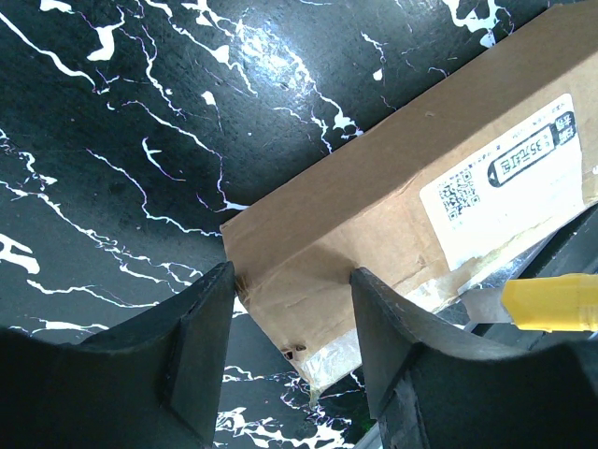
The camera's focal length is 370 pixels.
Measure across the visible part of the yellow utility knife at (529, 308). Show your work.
Real size ~ 2.1 cm
Opposite edges: (529, 279), (529, 329)
Size in pixels = 329 - 279 = 50 px
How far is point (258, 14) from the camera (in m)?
0.169
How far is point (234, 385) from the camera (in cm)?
24.9
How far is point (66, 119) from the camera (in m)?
0.162
